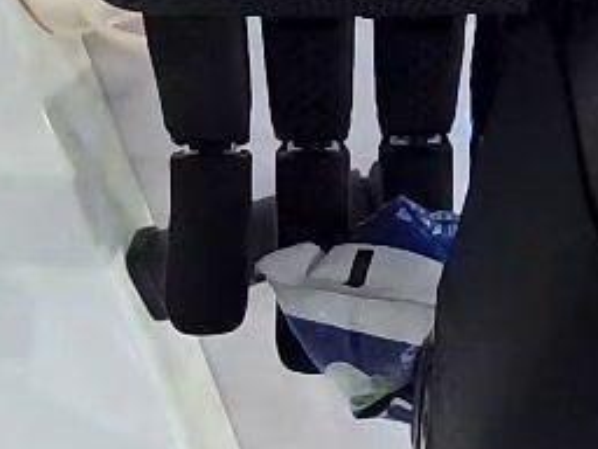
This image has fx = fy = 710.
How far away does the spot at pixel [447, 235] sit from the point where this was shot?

From the viewpoint of this photo, the spot at pixel [447, 235] is 5.0 in away.

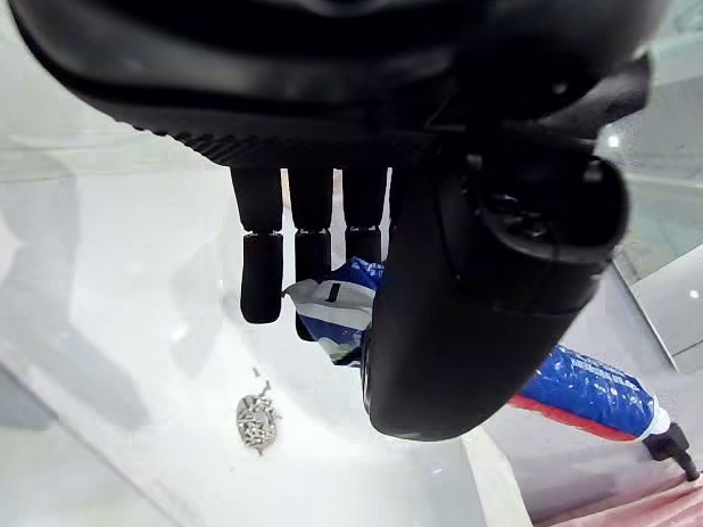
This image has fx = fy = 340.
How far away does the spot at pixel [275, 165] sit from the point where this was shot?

From the viewpoint of this photo, the spot at pixel [275, 165] is 3.3 in away.

